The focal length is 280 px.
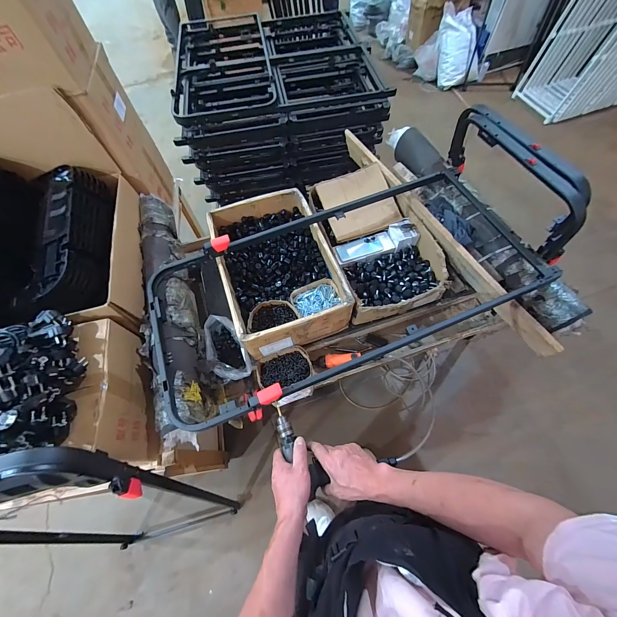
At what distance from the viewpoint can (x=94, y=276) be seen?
2.505 feet

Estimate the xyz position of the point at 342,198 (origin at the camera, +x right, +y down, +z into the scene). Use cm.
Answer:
(13.3, -42.4, 107.6)

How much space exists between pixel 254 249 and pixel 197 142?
0.815 m

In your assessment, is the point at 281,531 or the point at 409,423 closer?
the point at 281,531

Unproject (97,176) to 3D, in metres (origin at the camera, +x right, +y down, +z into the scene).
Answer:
(-0.703, -0.438, 0.926)

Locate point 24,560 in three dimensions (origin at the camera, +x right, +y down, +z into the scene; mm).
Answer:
(-1294, 1146, 1268)

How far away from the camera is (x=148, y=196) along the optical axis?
103.5cm

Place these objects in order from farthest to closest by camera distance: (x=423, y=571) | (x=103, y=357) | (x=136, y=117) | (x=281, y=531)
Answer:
(x=136, y=117) > (x=103, y=357) > (x=281, y=531) > (x=423, y=571)

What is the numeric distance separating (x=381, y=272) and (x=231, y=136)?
1.112 m

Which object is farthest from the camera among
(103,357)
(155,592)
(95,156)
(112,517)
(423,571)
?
(112,517)

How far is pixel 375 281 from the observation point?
0.941m

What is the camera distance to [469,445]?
4.732 feet

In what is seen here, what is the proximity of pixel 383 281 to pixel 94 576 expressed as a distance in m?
1.736

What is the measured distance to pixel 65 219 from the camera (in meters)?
0.780

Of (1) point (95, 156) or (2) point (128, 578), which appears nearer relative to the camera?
(1) point (95, 156)

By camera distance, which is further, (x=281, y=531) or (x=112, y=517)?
(x=112, y=517)

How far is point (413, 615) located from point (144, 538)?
4.930 ft

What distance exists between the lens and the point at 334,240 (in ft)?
3.319

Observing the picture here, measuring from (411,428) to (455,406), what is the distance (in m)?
0.302

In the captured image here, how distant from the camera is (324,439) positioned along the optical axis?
1473mm

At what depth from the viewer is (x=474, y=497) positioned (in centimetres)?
41.8

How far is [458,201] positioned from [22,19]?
124.3 centimetres

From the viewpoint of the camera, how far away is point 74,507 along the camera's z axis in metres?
1.334
